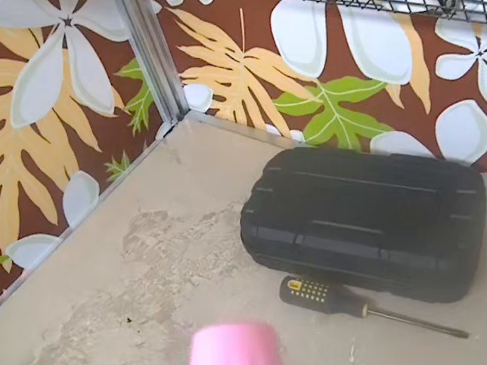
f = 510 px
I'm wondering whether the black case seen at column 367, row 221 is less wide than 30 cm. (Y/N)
Y
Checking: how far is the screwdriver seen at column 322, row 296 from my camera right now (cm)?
That's 52.8 cm.
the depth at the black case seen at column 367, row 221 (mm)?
515 mm from the camera.
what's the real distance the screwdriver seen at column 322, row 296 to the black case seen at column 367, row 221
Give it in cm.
Best guess: 8.6 cm.
